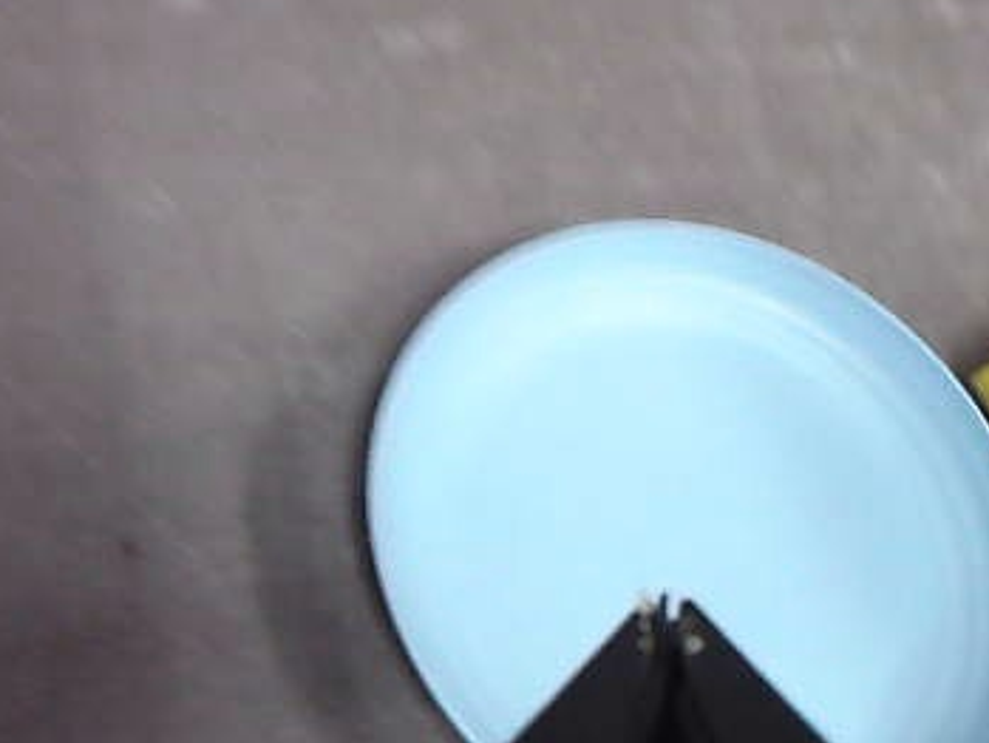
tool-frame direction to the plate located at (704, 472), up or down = down
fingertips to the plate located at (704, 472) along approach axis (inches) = 9.5
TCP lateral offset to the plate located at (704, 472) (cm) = right by 1.1
